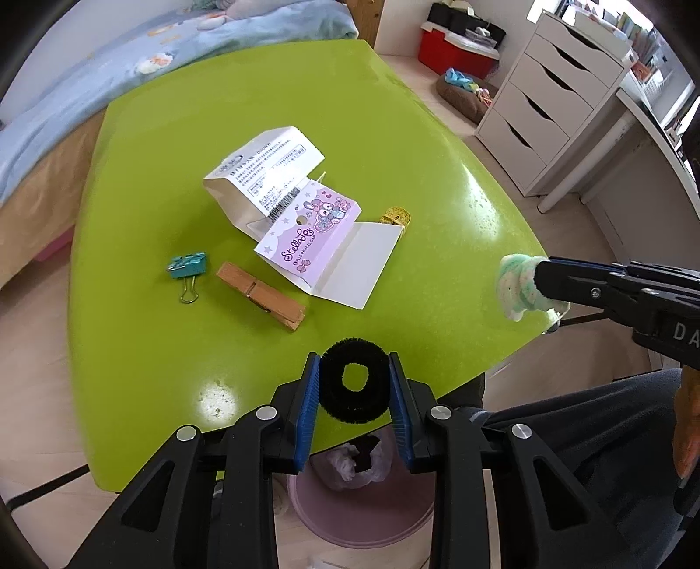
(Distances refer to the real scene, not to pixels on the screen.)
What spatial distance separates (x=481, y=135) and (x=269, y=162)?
1.093 meters

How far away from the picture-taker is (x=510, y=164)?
31.77 inches

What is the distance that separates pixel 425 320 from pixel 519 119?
98.1cm

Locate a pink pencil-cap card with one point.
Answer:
(306, 232)

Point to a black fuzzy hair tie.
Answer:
(355,380)

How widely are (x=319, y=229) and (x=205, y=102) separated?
0.873ft

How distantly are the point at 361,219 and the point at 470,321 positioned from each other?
108 mm

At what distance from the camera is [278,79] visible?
0.848 ft

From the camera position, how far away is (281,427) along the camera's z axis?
0.247 feet

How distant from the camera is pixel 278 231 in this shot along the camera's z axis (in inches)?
5.92

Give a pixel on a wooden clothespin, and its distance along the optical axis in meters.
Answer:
[260,296], 0.149 meters

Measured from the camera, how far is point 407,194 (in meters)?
0.209

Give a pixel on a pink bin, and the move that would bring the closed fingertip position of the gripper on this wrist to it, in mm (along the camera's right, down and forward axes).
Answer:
[350, 517], offset (-4, 310, 187)

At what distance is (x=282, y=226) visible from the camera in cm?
15.2

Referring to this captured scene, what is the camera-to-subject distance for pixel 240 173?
13.2 centimetres

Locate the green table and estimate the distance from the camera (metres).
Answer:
(394,131), 0.241 metres

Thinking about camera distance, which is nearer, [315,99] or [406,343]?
[406,343]

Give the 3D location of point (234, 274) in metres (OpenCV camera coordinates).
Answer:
(-0.072, -0.014, 0.152)

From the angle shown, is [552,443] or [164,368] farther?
[552,443]

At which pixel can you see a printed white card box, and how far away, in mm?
[263, 171], 141 mm

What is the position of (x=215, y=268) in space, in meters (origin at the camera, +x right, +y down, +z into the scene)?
(-0.093, -0.019, 0.163)

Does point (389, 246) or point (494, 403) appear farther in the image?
point (494, 403)

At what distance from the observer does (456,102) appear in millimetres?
944
